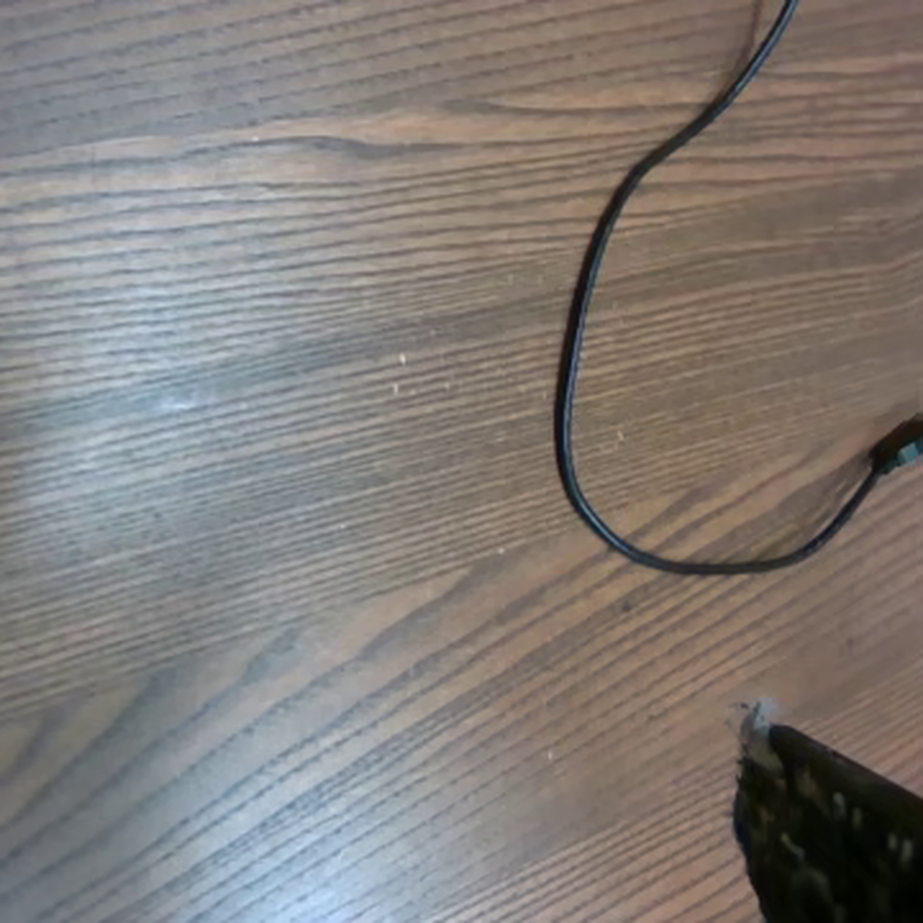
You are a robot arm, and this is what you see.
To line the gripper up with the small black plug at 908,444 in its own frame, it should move 25.8 centimetres right and 8.7 centimetres down.
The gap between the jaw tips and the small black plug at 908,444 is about 38.6 centimetres.
